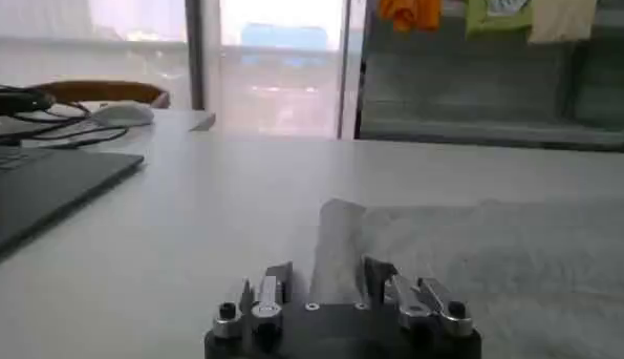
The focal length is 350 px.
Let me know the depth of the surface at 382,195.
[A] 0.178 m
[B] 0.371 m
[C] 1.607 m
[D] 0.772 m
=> B
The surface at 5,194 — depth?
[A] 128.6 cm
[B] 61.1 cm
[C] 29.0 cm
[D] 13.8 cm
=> C
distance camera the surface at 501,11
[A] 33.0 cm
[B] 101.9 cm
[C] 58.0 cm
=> B
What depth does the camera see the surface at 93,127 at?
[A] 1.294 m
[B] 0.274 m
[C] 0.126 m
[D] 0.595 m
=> D
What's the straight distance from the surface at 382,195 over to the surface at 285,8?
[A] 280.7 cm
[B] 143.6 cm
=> B
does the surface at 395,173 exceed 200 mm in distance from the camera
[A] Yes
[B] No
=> A
